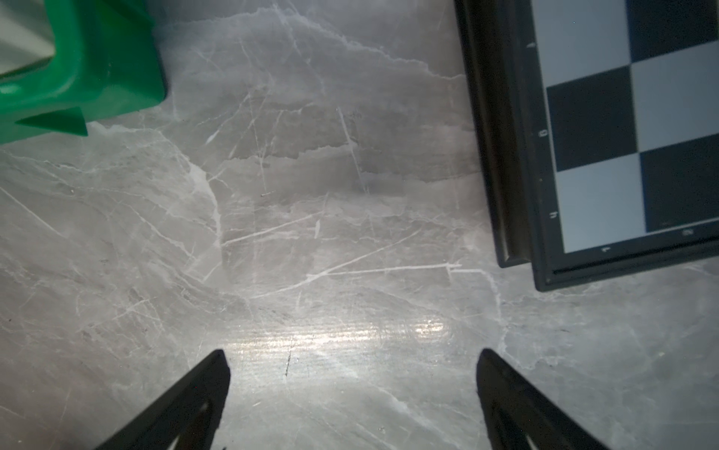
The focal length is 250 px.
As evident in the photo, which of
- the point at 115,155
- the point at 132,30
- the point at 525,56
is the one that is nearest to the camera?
the point at 525,56

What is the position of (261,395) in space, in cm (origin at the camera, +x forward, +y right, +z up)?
(18.2, -6.5, -11.7)

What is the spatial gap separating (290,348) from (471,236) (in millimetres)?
140

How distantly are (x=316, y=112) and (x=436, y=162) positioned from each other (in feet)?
0.26

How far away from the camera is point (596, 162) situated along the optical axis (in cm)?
11.4

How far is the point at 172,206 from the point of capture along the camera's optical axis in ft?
0.55

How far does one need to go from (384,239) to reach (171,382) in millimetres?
185

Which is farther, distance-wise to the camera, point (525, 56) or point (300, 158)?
point (300, 158)

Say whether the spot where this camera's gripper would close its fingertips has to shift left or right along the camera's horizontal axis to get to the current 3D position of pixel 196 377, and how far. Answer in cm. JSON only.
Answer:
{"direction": "left", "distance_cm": 5.0}

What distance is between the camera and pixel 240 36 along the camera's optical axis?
15.2cm

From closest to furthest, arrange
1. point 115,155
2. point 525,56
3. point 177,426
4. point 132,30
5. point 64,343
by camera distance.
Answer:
1. point 177,426
2. point 525,56
3. point 132,30
4. point 115,155
5. point 64,343

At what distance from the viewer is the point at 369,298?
0.550 ft

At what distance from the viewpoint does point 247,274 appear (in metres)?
0.17

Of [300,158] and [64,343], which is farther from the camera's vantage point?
[64,343]

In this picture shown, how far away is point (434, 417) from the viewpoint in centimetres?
17.6

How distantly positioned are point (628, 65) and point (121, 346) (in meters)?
0.33

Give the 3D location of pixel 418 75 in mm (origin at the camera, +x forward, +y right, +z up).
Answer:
(149, 39, 79)

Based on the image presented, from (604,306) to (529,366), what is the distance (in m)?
0.06

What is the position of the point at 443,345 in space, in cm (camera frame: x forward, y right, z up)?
(16.9, 6.1, -7.8)

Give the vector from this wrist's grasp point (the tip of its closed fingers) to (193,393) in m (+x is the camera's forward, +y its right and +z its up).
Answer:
(-0.019, -0.048, 0.002)

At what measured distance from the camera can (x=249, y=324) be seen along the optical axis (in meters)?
0.17

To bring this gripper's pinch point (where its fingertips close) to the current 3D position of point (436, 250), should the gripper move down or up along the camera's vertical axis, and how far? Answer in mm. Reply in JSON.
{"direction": "up", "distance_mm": 33}

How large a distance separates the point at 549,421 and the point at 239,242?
166 mm

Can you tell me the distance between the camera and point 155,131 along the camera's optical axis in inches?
6.39

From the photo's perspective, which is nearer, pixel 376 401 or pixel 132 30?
pixel 132 30

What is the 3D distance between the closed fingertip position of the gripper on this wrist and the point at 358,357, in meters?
0.09

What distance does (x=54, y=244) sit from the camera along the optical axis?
177 millimetres
